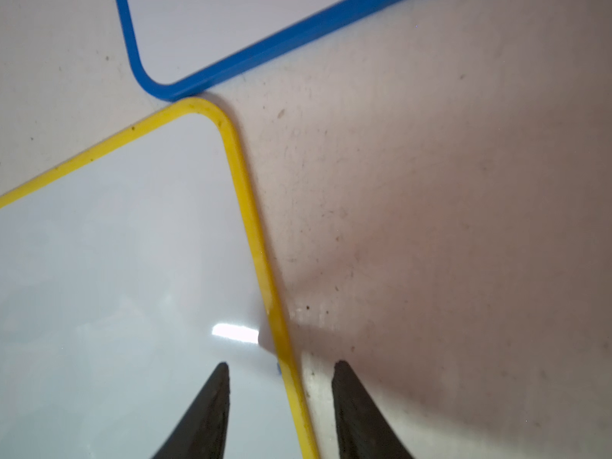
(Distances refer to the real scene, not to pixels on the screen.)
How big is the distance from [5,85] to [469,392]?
11.06 inches

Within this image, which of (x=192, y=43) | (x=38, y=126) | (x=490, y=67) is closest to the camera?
(x=490, y=67)

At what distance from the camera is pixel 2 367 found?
17.1cm

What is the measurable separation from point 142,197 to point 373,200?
11.1cm

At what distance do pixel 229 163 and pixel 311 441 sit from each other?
4.81 inches

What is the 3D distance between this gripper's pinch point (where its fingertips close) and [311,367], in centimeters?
2.2

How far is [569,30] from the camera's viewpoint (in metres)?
0.083

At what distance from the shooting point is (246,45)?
0.103 metres

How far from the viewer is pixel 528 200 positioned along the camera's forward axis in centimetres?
9.0

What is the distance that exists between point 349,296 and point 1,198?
0.225 m

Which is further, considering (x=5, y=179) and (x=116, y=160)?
(x=5, y=179)

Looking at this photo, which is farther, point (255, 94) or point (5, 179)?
point (5, 179)

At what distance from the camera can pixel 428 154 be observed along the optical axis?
94 mm

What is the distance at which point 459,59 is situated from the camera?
0.089 m

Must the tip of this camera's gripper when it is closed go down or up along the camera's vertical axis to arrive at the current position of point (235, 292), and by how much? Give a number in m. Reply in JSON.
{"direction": "up", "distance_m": 0.023}

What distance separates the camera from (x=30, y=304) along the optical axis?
6.12 inches

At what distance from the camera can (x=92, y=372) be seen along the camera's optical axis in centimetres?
14.8

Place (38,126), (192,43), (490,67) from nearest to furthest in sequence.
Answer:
(490,67) → (192,43) → (38,126)

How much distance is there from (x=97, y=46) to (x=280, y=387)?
0.592 feet

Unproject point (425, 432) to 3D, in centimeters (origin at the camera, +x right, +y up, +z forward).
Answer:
(4.6, -7.4, 10.5)

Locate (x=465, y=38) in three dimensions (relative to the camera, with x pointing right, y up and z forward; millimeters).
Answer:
(51, 58, 88)

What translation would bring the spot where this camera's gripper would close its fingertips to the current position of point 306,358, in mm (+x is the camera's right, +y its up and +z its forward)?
(7, -2, 19)

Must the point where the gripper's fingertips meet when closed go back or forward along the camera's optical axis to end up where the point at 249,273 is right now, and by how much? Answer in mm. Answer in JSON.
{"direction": "forward", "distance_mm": 21}

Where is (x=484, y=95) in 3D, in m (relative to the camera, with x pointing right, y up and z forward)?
(0.057, 0.041, 0.089)

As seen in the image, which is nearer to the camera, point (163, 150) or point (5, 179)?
point (163, 150)

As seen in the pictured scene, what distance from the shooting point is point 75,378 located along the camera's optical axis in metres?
0.152

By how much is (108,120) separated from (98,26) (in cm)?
4.2
